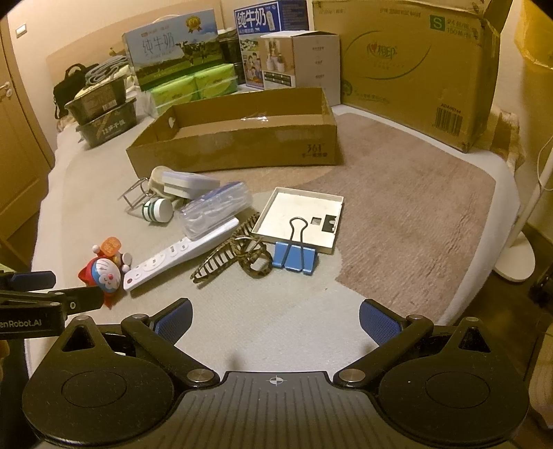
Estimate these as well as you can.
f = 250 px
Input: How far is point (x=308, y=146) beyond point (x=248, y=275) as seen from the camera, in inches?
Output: 3.7 inches
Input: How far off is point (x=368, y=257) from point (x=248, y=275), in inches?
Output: 4.8 inches
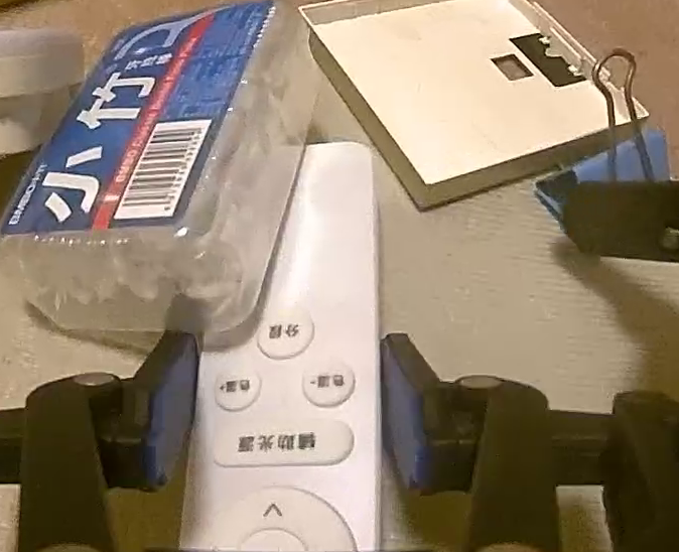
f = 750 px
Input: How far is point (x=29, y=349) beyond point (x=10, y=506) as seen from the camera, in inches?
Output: 1.0 inches
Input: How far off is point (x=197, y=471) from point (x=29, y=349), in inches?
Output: 2.3 inches
